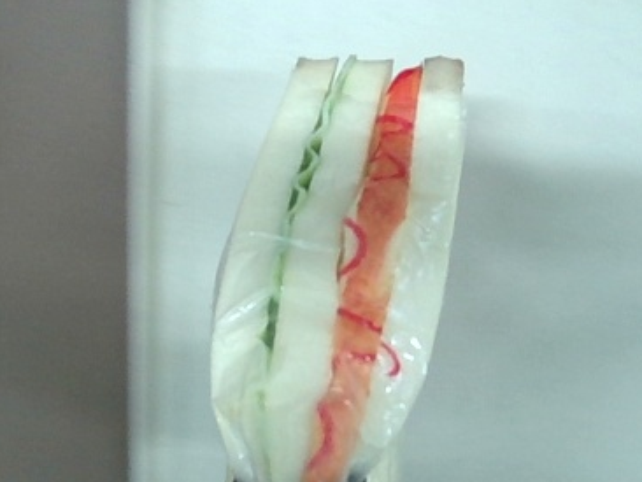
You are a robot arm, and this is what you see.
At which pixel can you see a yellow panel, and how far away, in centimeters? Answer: I can't spot any yellow panel.
What's the camera's distance to pixel column 306, row 28? I need it in centimeters. Answer: 24.2 centimeters.
From where this photo was taken, how far away is the sandwich at column 342, row 279? I need it in centimeters. Answer: 14.4 centimeters.
Which is nearer in depth, pixel column 535, row 223 or pixel column 269, row 277? Answer: Pixel column 269, row 277.
